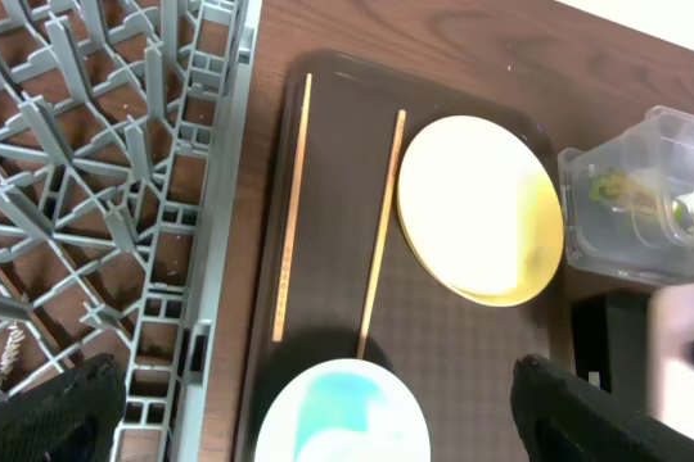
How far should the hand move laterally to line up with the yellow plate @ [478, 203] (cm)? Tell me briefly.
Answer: Just about 16.2 centimeters right.
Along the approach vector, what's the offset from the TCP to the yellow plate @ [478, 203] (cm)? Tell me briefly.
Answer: The yellow plate @ [478, 203] is 31.0 centimeters ahead.
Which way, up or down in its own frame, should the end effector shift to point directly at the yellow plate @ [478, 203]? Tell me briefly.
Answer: You'd move down.
